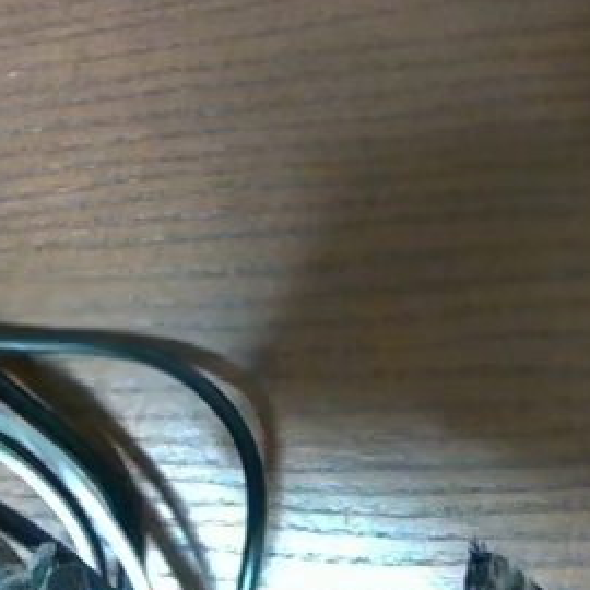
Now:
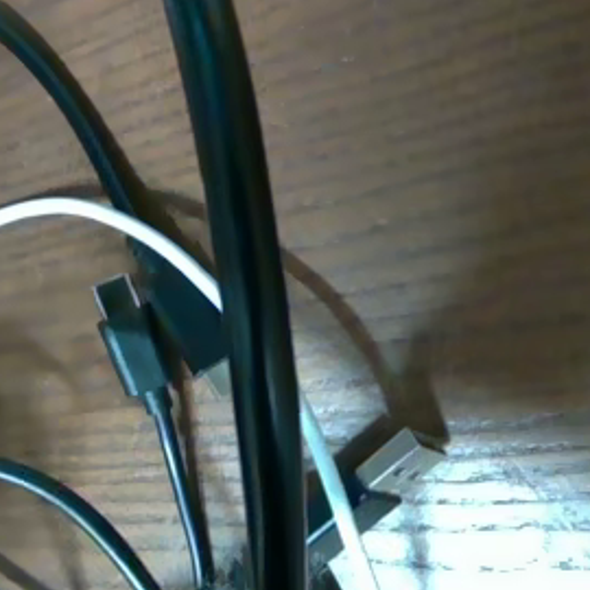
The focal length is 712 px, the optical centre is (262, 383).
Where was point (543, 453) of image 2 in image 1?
[481, 493]
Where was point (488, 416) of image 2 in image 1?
[434, 454]
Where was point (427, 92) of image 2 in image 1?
[411, 141]
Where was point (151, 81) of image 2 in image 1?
[129, 79]
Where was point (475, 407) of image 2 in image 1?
[422, 445]
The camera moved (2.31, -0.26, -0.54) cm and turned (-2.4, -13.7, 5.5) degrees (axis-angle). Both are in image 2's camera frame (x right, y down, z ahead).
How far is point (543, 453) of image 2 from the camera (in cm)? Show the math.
In image 1: (481, 493)
Lens distortion: small
Corrected for the turn = (481, 493) rotated by (2.4, 13.7, -5.5) degrees = (694, 441)
Parallax in x = 694 - 543 = 151 px
Pixels from centre = 694 - 262 = 432 px
Depth = (focal length * move right - pixels from centre * move ahead) / parallax = (712 * 2.31 - 432 * (-0.54)) / 151 = (1644.72 - (-233.28)) / 151 = 1878 / 151 = 12.4 cm
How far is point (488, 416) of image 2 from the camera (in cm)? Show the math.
In image 1: (434, 454)
Lens distortion: small
Corrected for the turn = (434, 454) rotated by (2.4, 13.7, -5.5) degrees = (633, 402)
Parallax in x = 633 - 488 = 145 px
Pixels from centre = 633 - 262 = 371 px
Depth = (focal length * move right - pixels from centre * move ahead) / parallax = (712 * 2.31 - 371 * (-0.54)) / 145 = (1644.72 - (-200.34)) / 145 = 1845.06 / 145 = 12.7 cm
